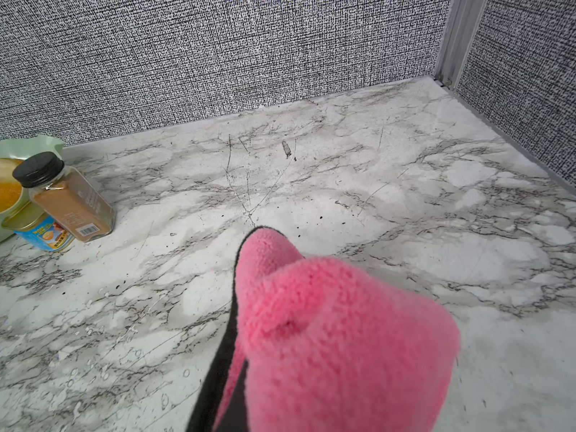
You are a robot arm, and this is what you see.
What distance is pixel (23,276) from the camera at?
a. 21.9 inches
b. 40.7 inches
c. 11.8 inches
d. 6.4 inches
c. 11.8 inches
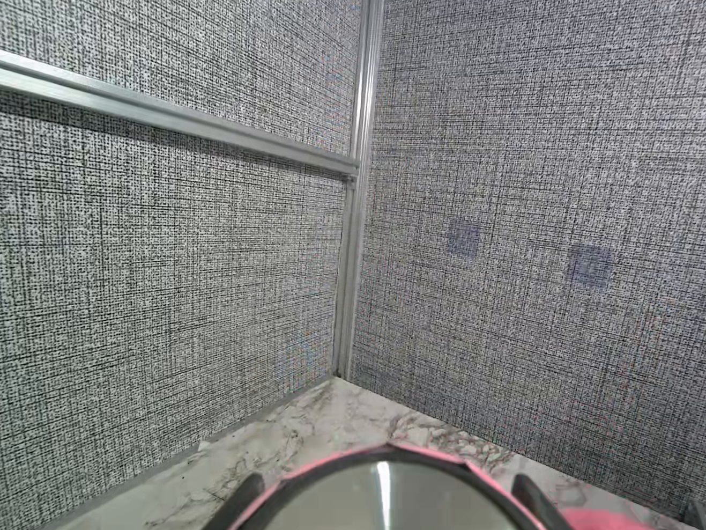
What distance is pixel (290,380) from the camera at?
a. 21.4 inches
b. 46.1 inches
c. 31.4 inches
c. 31.4 inches
